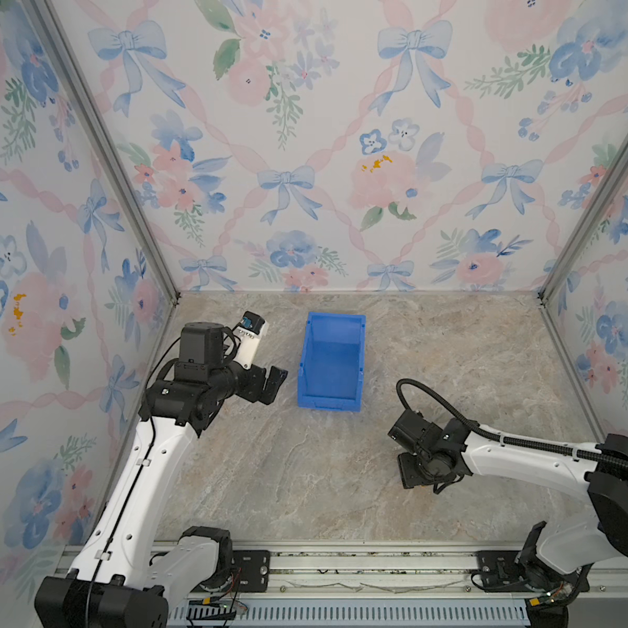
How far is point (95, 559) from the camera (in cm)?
39.3
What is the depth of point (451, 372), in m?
1.044
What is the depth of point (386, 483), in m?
0.866
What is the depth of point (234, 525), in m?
0.813
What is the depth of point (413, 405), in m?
0.987
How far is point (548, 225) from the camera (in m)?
1.068
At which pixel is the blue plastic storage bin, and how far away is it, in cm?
(338, 340), 110.8 cm
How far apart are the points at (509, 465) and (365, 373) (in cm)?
53.1
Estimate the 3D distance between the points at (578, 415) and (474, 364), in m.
0.270
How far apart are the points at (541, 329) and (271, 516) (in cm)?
89.6
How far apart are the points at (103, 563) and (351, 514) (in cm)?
53.0
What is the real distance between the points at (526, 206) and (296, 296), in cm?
69.0
